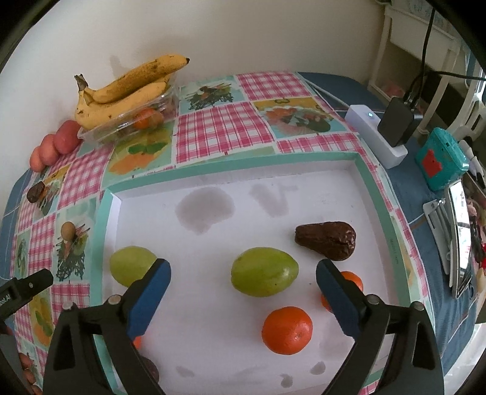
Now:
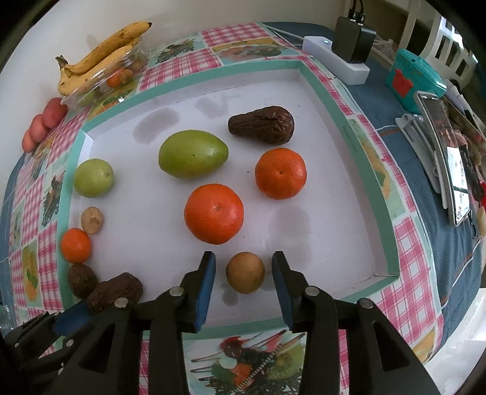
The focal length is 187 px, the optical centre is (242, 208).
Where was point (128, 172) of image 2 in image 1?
[177, 264]
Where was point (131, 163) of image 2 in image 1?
[179, 253]
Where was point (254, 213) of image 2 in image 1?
[313, 321]
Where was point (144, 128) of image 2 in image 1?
[190, 210]
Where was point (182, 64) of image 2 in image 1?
[224, 122]
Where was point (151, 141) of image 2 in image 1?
[202, 232]
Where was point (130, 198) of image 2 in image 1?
[183, 296]
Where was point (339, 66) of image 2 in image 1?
[383, 149]
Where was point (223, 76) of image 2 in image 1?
[283, 162]
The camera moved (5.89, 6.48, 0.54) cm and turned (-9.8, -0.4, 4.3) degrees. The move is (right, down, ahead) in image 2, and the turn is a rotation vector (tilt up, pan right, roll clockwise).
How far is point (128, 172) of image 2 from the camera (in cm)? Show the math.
Match in image 1: (177, 264)
Lens distortion: too large to triangulate
Depth by eye ≈ 16.2 cm
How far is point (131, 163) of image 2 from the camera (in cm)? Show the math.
Match in image 1: (179, 253)
Lens distortion: too large to triangulate
Depth by eye ≈ 16.4 cm
